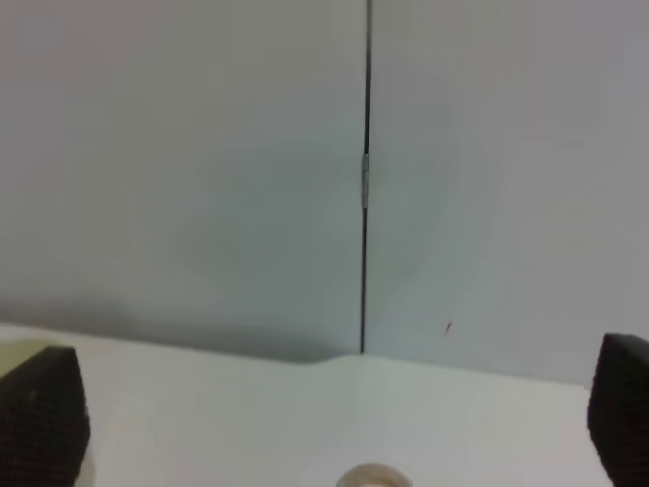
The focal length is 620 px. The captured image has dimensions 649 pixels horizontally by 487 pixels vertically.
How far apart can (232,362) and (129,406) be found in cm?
9.3

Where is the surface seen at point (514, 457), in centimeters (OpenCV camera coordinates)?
(14.2, 16.1, 47.1)

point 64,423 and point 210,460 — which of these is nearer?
point 64,423

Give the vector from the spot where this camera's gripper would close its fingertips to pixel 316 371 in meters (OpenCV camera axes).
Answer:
(-0.011, 0.083, 0.425)

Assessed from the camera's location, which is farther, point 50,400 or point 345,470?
point 345,470

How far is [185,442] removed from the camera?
1.553 feet

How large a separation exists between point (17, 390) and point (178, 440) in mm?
406

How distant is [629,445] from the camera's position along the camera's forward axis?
0.365ft

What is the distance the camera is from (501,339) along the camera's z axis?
1.706 ft

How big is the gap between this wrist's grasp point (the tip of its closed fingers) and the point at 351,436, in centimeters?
38.3

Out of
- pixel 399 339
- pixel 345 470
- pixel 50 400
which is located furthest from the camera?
pixel 399 339

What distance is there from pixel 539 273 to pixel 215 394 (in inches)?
11.02

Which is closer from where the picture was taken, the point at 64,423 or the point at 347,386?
the point at 64,423

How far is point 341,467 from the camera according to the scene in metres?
0.458

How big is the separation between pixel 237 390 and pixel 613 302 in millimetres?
309

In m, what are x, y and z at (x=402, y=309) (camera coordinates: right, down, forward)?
(0.064, 0.056, 0.522)

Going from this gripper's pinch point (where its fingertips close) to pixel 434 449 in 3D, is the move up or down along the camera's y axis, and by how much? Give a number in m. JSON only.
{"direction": "down", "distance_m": 0.127}

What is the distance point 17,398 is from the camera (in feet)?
0.307

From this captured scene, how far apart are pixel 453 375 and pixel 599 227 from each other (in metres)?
0.181

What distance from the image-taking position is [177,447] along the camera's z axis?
469 millimetres

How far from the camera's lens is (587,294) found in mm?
482

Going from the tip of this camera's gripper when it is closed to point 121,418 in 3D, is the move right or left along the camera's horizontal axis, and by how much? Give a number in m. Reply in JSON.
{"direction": "left", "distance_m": 0.165}

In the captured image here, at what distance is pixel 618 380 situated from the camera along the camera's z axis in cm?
11.4

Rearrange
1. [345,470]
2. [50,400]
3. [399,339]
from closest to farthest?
[50,400], [345,470], [399,339]

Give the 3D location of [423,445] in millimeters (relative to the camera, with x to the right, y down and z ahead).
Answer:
(74, 155, 477)

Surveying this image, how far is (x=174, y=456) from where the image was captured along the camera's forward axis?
0.463 meters

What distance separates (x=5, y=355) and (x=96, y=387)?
0.092 meters
